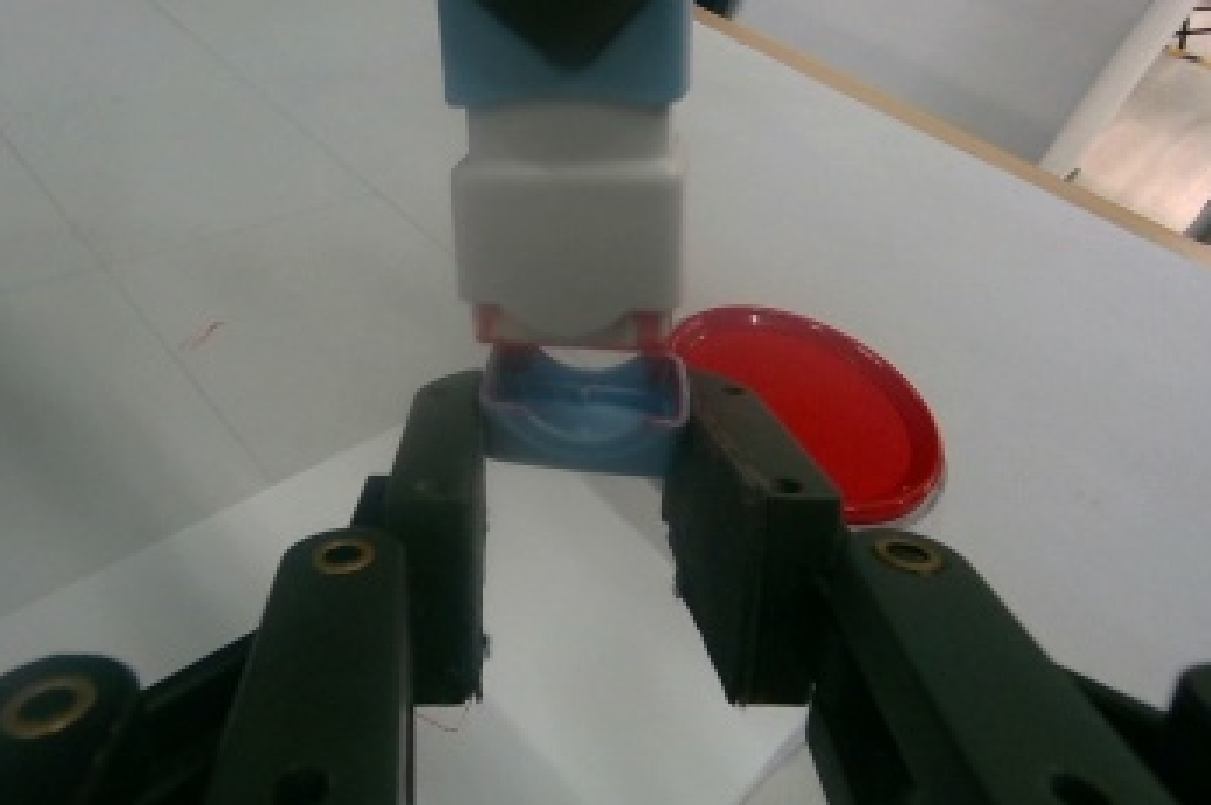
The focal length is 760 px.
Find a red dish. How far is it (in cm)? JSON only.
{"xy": [848, 404], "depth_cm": 20.2}
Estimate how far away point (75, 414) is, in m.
0.172
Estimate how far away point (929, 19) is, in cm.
143.0
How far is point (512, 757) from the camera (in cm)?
13.5
